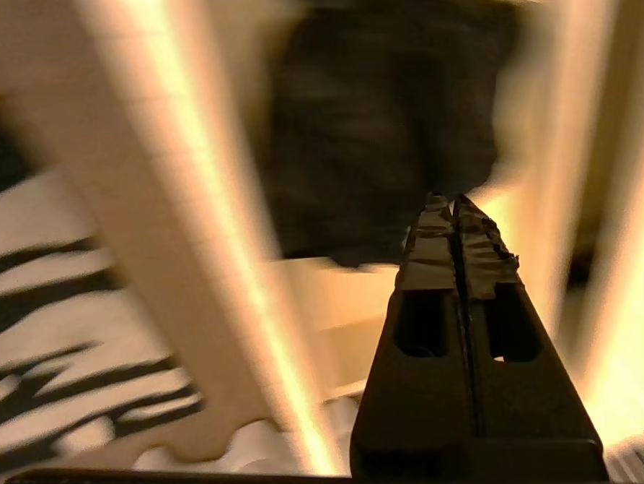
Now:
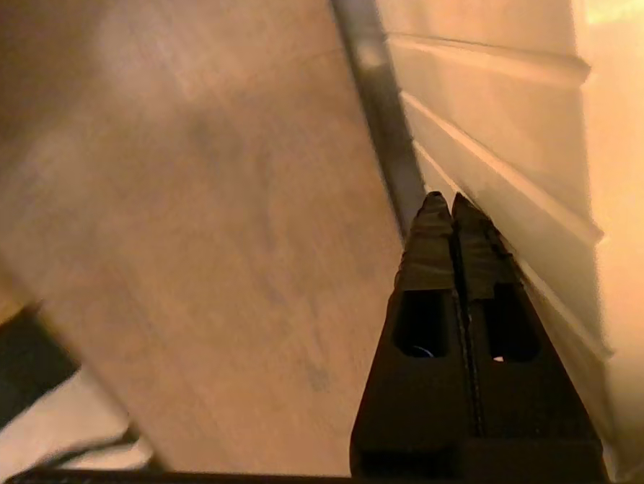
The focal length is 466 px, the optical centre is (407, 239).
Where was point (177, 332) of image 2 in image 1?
[128, 154]
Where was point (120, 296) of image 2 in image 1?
[71, 110]
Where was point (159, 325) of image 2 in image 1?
[110, 145]
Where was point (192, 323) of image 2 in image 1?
[142, 147]
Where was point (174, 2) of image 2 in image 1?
out of view
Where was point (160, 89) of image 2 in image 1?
out of view
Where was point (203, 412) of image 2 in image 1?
[148, 237]
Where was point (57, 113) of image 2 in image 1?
out of view
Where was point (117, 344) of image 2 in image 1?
[65, 160]
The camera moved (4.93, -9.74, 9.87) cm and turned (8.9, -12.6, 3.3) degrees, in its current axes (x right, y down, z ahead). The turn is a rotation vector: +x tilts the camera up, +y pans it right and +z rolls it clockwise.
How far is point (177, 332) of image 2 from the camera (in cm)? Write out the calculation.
Match in image 1: (128, 154)
Lens distortion: small
With the camera's turn undone = (128, 154) rotated by (-8.9, 12.6, -3.3) degrees = (254, 244)
Parallax in y = 244 - 332 = -88 px
Pixels from centre = 244 - 239 = 5 px
Depth = (focal length * move down - pixels from centre * move ahead) / parallax = (466 * (-9.74) - 5 * 9.87) / (-88) = (-4538.84 - 49.35) / (-88) = -4588.19 / (-88) = 52.1 cm
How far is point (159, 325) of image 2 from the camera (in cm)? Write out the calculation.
Match in image 1: (110, 145)
Lens distortion: small
With the camera's turn undone = (110, 145) rotated by (-8.9, 12.6, -3.3) degrees = (239, 237)
Parallax in y = 237 - 325 = -88 px
Pixels from centre = 237 - 239 = -2 px
Depth = (focal length * move down - pixels from centre * move ahead) / parallax = (466 * (-9.74) - (-2) * 9.87) / (-88) = (-4538.84 - (-19.74)) / (-88) = -4519.1 / (-88) = 51.4 cm
